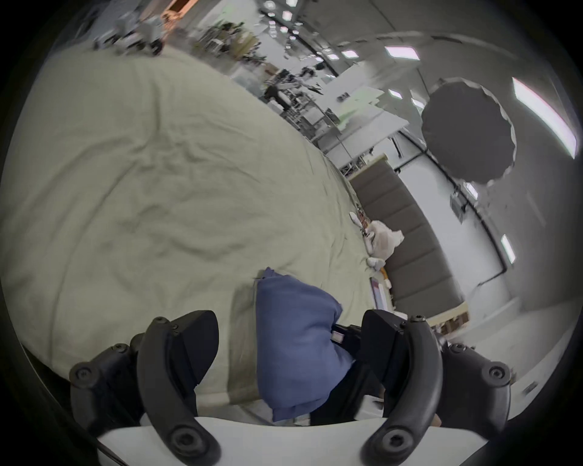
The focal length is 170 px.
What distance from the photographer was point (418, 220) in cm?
81.4

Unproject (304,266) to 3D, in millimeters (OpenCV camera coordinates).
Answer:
(24, 63, 327)

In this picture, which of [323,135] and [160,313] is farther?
[323,135]

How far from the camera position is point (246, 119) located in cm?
48.2

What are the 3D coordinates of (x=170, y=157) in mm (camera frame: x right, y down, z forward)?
(-184, -116, 201)

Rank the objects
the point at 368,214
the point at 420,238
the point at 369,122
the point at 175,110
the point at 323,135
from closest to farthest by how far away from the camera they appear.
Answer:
the point at 175,110, the point at 420,238, the point at 368,214, the point at 369,122, the point at 323,135

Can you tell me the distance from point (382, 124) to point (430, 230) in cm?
275.3

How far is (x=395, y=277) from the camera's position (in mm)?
807

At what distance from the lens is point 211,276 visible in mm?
180

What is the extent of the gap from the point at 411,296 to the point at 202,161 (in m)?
0.992

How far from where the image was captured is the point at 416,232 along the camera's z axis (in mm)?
801

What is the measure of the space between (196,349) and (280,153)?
0.565 meters

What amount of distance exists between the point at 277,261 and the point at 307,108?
4492mm

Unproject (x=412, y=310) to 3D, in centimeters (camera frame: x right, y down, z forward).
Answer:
(60.8, 39.1, 67.3)

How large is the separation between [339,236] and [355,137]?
3.228 meters

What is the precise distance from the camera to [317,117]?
160.81 inches

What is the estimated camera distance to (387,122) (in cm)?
238.7

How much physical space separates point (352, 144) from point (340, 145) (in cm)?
36.5

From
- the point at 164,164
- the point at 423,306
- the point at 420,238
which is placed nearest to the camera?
the point at 164,164

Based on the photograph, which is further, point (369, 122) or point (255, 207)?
point (369, 122)

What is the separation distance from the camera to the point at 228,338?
0.157 metres

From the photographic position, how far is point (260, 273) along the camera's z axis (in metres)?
0.237

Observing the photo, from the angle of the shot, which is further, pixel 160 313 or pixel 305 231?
pixel 305 231
